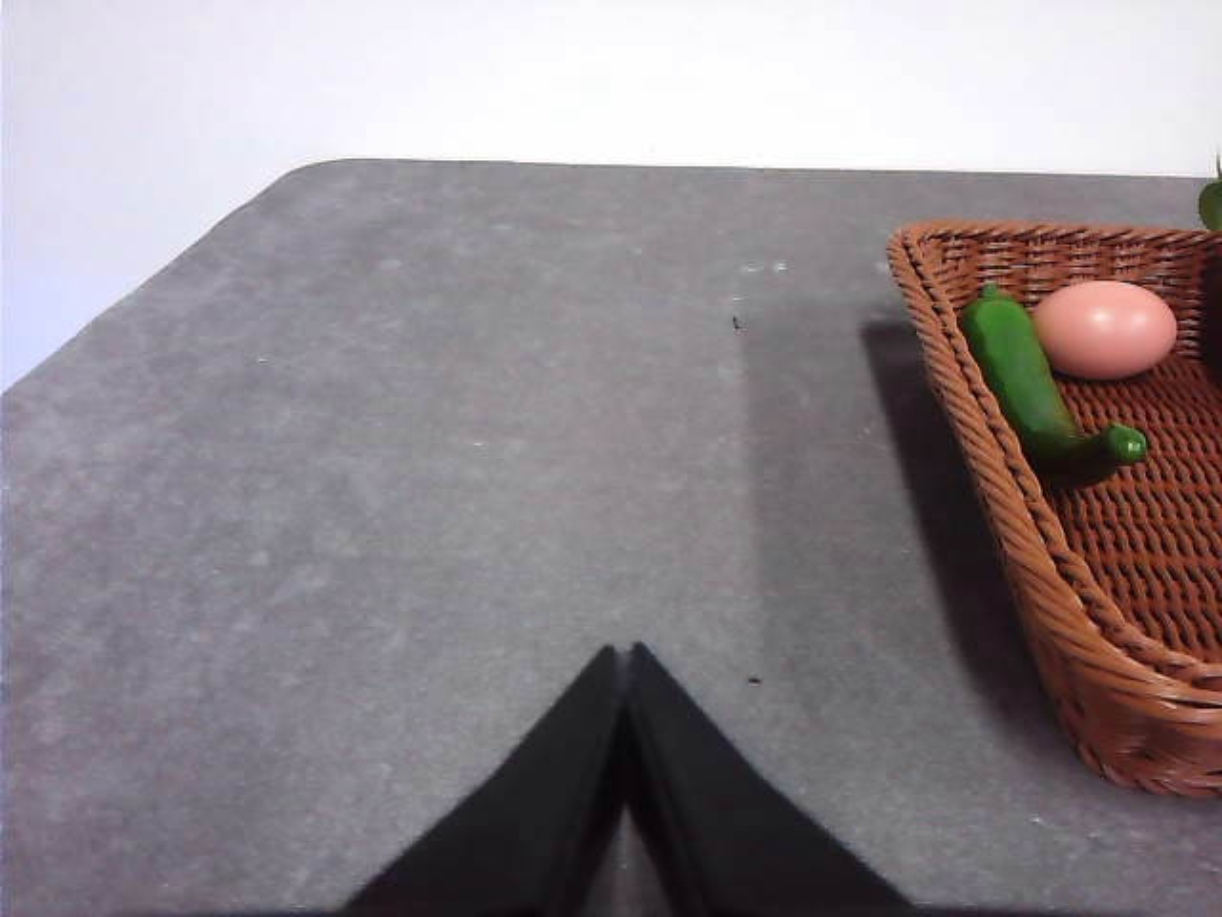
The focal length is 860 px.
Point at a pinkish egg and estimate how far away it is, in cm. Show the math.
Location: (1106, 325)
Edge pixels: (1093, 282), (1122, 379)
Size in the image = sqrt((1122 - 1093)^2 + (379 - 282)^2) = 101 px
Real size: about 4.4 cm
Distance = focal length * real size / size in the image = 860 * 4.4 / 101 = 37.5 cm
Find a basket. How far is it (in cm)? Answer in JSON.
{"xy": [1003, 518], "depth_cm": 23.6}
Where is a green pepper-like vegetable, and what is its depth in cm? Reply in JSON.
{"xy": [1032, 383], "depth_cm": 34.2}
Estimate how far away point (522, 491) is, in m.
0.345
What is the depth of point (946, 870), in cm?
21.8
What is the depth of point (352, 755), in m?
0.244
